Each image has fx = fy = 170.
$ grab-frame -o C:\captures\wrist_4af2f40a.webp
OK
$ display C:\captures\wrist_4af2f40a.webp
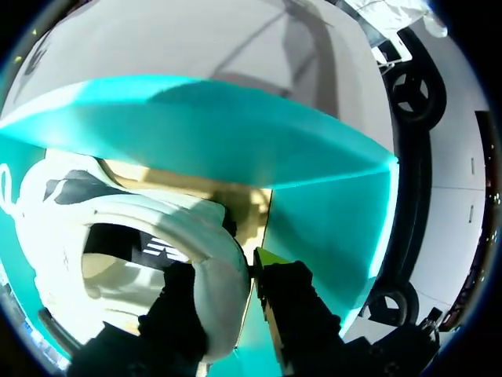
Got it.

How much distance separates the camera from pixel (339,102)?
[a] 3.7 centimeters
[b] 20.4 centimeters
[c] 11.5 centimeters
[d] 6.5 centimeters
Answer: [b]
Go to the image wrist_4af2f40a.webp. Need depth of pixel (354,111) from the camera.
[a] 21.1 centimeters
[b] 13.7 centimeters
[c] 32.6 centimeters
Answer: [a]
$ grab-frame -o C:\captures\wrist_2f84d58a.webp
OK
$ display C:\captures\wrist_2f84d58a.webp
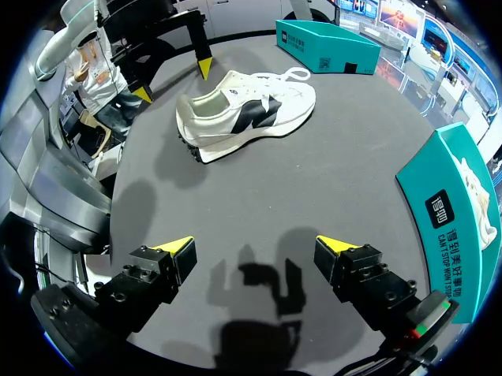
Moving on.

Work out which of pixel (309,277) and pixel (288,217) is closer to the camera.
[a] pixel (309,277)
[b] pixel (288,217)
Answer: [a]
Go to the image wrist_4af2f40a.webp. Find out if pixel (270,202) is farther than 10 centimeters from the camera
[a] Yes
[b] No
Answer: [a]
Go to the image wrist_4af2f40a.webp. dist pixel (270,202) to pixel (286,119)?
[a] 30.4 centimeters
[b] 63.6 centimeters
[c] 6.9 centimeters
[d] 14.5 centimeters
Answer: [d]
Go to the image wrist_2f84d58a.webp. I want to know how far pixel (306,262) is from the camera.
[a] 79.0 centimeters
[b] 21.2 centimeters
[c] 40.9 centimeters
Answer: [b]
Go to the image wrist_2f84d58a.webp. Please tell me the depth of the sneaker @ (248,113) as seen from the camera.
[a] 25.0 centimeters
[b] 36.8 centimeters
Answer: [a]
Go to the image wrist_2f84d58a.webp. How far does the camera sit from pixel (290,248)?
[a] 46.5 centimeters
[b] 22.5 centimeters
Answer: [b]
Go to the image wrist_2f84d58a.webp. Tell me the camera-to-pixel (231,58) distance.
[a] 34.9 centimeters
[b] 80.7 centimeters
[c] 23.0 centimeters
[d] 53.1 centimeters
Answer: [d]
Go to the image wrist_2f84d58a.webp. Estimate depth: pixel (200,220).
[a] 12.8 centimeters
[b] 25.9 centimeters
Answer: [b]
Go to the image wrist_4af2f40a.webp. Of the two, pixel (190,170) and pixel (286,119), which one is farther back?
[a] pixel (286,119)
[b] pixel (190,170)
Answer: [b]
